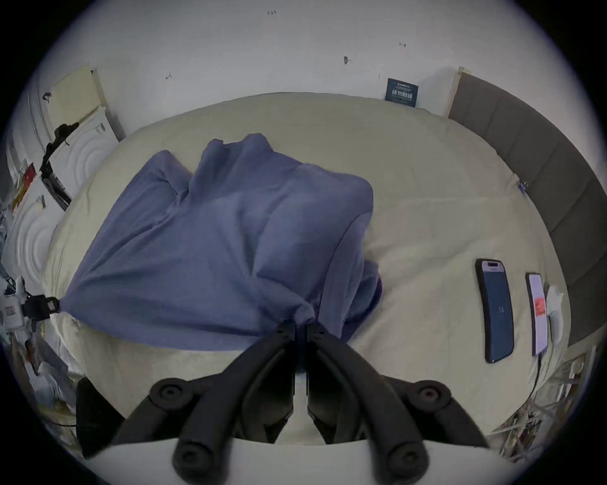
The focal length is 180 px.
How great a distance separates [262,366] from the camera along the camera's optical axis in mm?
62

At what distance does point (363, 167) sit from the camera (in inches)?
10.84

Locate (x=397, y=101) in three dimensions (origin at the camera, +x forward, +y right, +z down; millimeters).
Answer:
(664, 494, -747)

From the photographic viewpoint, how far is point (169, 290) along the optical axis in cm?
17.0

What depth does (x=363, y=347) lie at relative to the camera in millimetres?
144

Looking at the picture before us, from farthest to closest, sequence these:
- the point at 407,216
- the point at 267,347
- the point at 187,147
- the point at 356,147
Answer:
the point at 187,147
the point at 356,147
the point at 407,216
the point at 267,347

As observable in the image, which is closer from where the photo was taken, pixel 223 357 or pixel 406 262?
pixel 223 357

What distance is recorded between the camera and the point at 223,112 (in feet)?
1.721

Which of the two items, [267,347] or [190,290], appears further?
[190,290]

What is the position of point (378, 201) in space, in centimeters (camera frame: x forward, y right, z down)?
(23.3, 10.5, -5.8)

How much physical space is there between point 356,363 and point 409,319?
129 mm

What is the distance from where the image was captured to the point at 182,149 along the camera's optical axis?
0.355 metres

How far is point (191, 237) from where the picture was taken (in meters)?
0.202

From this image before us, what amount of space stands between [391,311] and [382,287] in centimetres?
2.7

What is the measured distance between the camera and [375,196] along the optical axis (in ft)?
0.782

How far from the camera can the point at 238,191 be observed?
227 mm

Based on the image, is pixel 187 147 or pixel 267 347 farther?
pixel 187 147

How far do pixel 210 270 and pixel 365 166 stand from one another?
281 millimetres

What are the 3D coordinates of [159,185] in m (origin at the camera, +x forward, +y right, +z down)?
(0.256, -0.272, -0.109)

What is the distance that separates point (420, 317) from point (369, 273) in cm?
7.9

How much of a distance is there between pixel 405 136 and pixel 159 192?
1.817ft

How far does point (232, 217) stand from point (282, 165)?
110mm

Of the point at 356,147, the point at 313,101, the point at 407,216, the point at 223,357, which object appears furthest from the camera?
the point at 313,101
